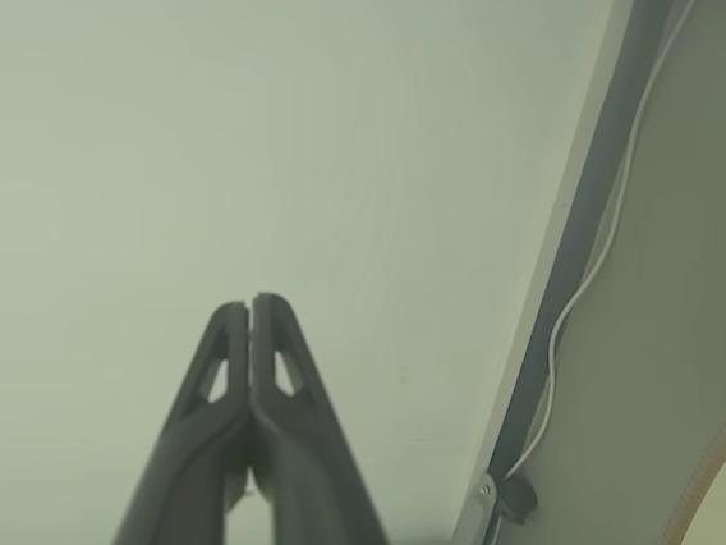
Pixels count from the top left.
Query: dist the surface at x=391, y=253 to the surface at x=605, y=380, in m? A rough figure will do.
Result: 0.30 m
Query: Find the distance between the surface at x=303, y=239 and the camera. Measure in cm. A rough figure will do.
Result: 74 cm
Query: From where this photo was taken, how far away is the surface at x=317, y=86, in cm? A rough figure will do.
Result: 66 cm
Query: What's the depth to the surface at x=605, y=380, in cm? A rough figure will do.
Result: 83 cm
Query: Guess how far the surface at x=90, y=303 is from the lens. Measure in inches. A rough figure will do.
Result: 27 in
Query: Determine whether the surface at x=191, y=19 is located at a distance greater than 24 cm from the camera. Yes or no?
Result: yes
